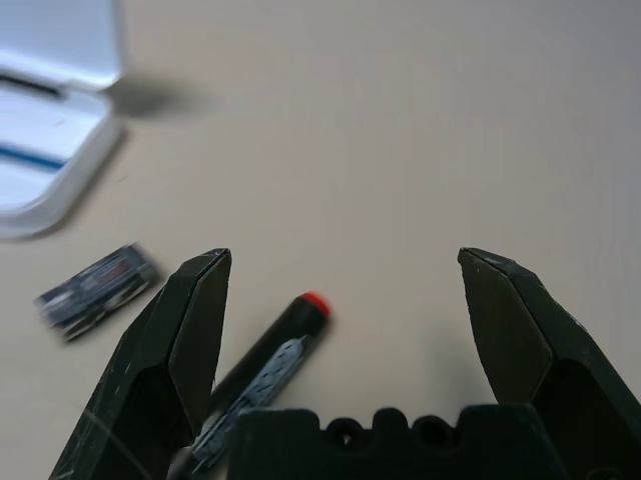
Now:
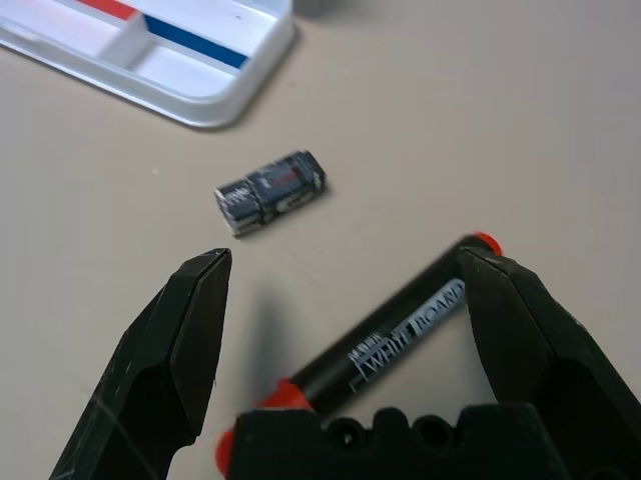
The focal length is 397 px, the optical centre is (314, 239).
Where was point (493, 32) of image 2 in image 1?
[303, 114]
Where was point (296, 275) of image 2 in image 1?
hidden
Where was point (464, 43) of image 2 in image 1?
[279, 125]
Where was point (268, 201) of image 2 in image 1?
[96, 300]
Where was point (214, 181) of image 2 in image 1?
[38, 289]
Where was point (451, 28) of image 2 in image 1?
[266, 114]
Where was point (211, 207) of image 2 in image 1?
[35, 318]
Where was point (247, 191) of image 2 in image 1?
[72, 294]
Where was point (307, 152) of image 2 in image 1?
[135, 244]
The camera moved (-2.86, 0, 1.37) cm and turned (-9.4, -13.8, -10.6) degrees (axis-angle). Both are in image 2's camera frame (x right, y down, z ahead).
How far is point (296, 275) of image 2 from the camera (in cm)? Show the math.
Same point in image 1: hidden, so can't triangulate
Depth ≈ 15.3 cm
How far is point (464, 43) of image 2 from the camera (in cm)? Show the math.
Same point in image 1: (279, 125)
Lens distortion: small
Corrected for the turn = (279, 125) rotated by (9.4, 13.8, 10.6) degrees = (406, 52)
Parallax in x = 406 - 464 = -58 px
Pixels from centre = 406 - 314 = 92 px
Depth = (focal length · move right - pixels from centre · move ahead) / parallax = (397 · (-2.86) - 92 · 1.37) / (-58) = (-1135.42 - 126.04) / (-58) = -1261.46 / (-58) = 21.7 cm
